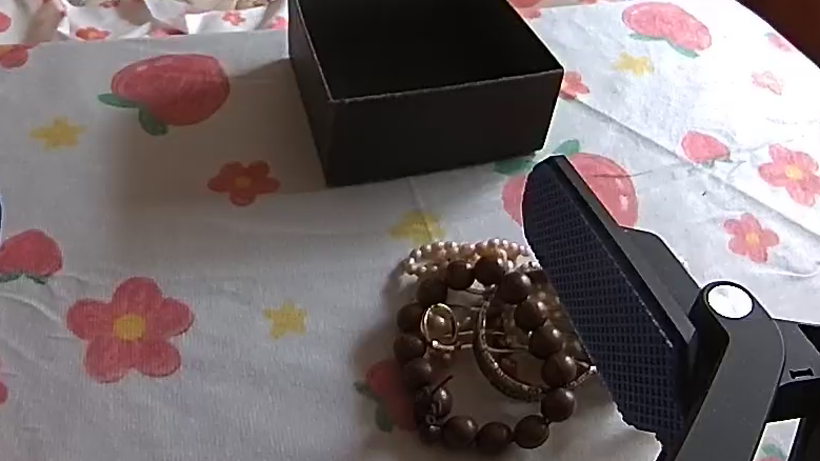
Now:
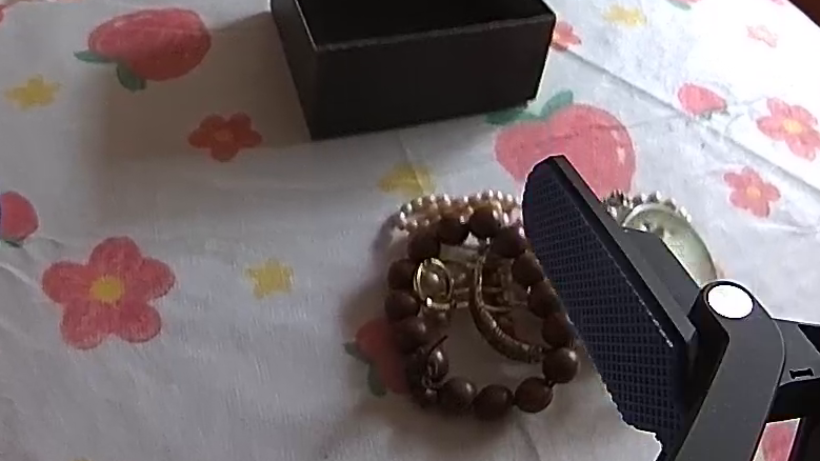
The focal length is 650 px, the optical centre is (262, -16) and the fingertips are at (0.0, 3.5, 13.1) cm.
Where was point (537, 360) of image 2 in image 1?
[536, 400]
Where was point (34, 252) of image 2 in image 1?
[58, 289]
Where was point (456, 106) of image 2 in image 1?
[466, 156]
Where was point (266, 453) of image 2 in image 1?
out of view
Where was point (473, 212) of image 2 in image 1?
[479, 258]
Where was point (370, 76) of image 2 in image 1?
[384, 127]
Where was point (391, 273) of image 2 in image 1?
[400, 316]
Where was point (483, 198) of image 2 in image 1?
[489, 245]
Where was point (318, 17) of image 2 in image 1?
[335, 70]
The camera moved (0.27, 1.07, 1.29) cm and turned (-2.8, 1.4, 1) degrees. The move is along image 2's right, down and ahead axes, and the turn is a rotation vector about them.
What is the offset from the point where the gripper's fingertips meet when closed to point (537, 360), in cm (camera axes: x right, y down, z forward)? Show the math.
Same point in image 1: (536, 400)
Lens distortion: too large to triangulate
Depth ≈ 19.7 cm
Right of the camera ≈ 10.3 cm
Down from the camera ≈ 14.1 cm
From the fingertips = (right, down, depth) - fingertips = (10.3, 14.1, 19.7) - (0.0, 3.5, 13.1) = (10.3, 10.6, 6.6) cm
Would the fingertips close on that exact spot? no
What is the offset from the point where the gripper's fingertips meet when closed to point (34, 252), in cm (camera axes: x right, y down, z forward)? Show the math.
Same point in image 1: (58, 289)
Lens distortion: too large to triangulate
Depth ≈ 25.5 cm
Right of the camera ≈ -10.0 cm
Down from the camera ≈ 11.7 cm
From the fingertips = (right, down, depth) - fingertips = (-10.0, 11.7, 25.5) - (0.0, 3.5, 13.1) = (-10.0, 8.2, 12.4) cm
Would the fingertips close on that exact spot? no
